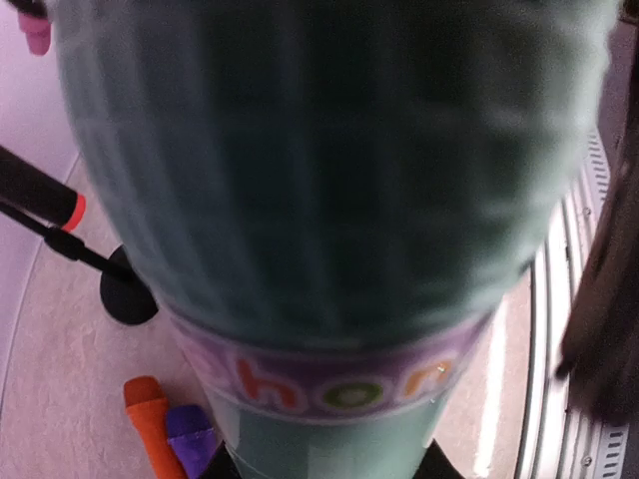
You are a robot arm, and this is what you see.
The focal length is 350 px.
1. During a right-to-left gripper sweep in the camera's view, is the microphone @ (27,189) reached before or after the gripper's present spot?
after
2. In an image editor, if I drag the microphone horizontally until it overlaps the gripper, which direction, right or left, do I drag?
right
